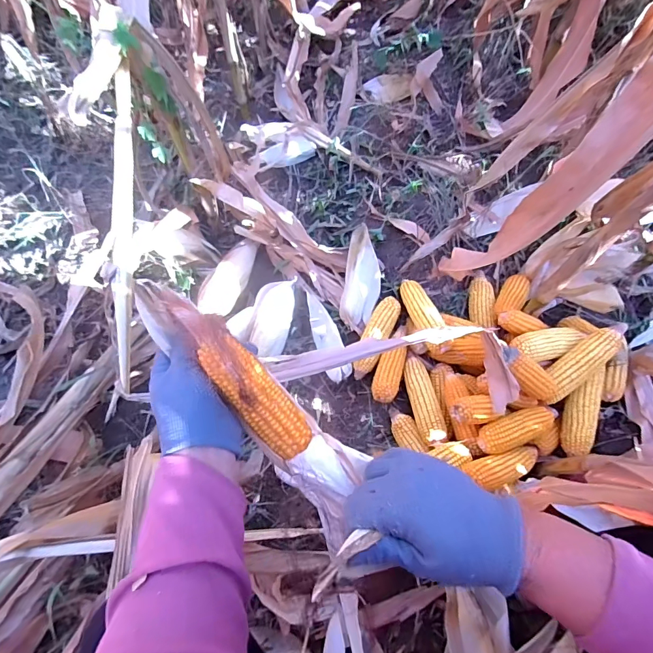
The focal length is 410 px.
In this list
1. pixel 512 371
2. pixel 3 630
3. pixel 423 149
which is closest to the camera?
pixel 3 630

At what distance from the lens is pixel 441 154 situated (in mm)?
1028

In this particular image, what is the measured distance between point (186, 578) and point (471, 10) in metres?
1.442

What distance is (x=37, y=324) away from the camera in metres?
0.748

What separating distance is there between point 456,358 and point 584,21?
716mm

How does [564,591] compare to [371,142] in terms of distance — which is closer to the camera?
[564,591]

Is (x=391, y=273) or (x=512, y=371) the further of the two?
(x=391, y=273)

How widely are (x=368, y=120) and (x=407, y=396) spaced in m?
0.741

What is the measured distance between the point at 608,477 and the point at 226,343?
47.2 centimetres

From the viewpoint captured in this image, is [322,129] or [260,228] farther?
[322,129]

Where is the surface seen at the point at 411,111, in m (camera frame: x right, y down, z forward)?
(0.205, -0.520, 1.000)

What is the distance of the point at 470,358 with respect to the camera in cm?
75.6

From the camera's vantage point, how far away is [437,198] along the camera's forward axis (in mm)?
938

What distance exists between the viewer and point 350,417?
0.800m

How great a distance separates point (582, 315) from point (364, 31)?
106.2cm

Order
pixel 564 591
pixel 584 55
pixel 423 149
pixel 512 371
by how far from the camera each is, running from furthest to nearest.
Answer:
pixel 423 149 > pixel 584 55 > pixel 512 371 > pixel 564 591

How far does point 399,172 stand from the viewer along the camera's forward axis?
995 millimetres

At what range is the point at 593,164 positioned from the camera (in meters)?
0.421

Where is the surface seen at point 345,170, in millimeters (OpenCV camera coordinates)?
(49, -400, 1056)

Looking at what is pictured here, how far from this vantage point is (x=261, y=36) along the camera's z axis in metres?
1.174

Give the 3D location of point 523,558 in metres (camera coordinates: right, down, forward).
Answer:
(0.127, 0.150, 0.267)

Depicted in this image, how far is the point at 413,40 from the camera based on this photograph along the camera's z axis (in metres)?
1.162

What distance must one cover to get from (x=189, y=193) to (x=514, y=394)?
0.838 m
